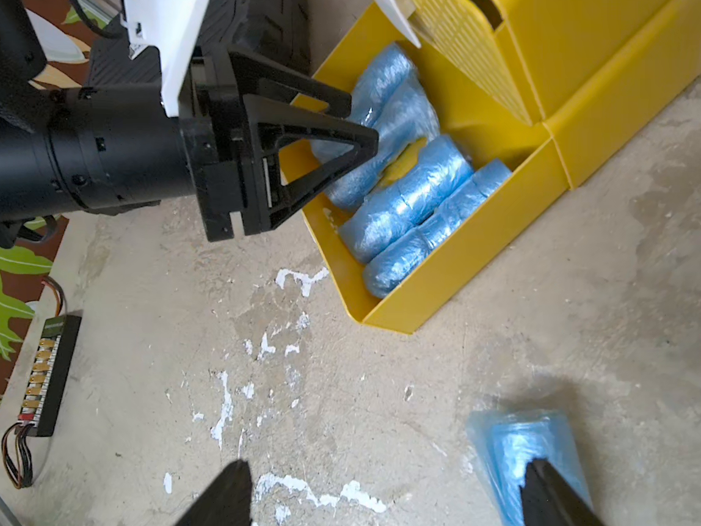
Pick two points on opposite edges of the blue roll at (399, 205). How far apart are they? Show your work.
True size ≈ 9.4 cm
Opposite edges: (349, 249), (460, 152)
Apparent size = √((460 - 349)² + (249 - 152)²) = 147 px
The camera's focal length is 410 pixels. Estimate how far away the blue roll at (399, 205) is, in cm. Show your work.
Depth = focal length · true size / apparent size = 410 · 9.4 / 147 = 26.2 cm
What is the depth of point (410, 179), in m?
0.272
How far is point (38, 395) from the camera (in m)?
0.519
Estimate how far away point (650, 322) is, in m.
0.211
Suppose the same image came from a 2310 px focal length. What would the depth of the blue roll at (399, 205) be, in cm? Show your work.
Depth = focal length · true size / apparent size = 2310 · 9.4 / 147 = 147.7 cm
